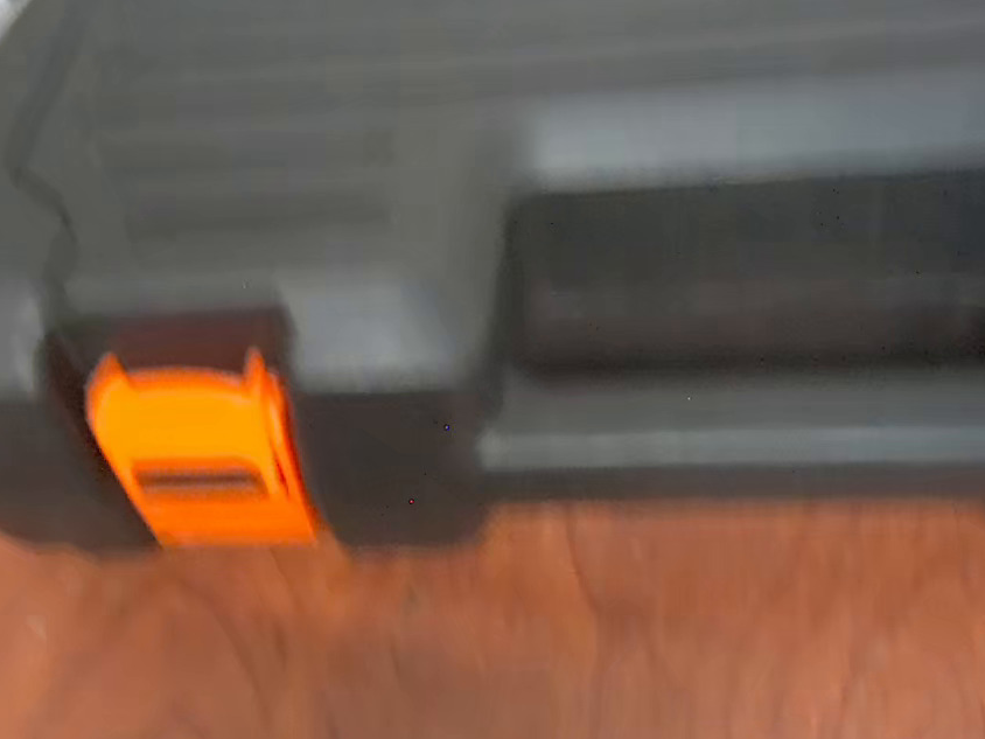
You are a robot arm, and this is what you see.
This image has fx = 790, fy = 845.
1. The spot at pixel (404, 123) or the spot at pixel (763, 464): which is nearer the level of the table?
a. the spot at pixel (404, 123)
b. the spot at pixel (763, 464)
b
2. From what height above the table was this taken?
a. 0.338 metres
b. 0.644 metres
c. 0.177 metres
c
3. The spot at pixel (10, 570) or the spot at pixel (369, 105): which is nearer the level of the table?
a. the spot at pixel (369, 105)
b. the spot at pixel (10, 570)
b
